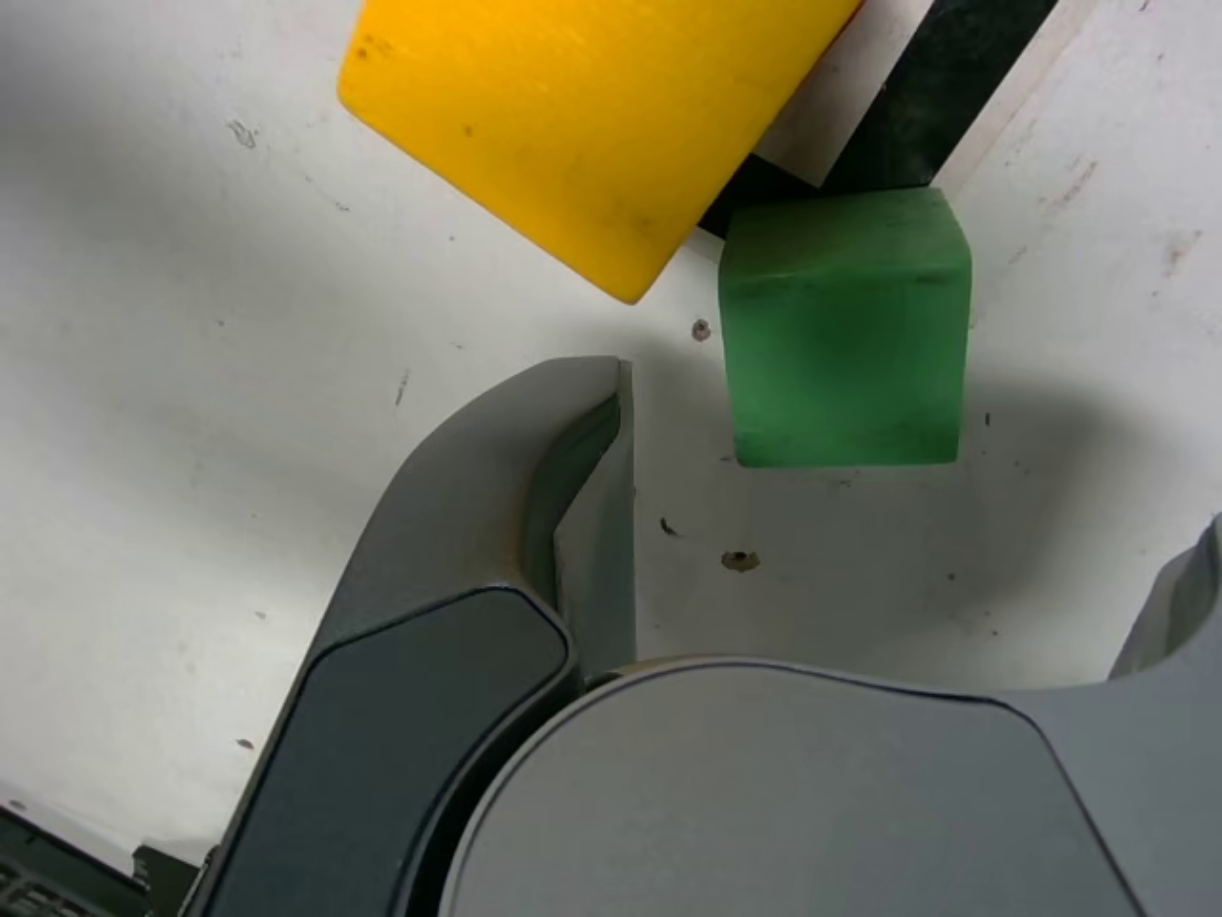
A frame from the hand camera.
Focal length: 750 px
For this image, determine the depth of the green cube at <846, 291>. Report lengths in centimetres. Roughly 12.0 cm from the viewpoint.
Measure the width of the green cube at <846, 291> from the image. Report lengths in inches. It measures about 1.5 in.
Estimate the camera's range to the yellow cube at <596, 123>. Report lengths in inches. Its depth is about 2.9 in.
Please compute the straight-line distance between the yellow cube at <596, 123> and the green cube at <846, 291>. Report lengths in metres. Around 0.060 m, point to point.
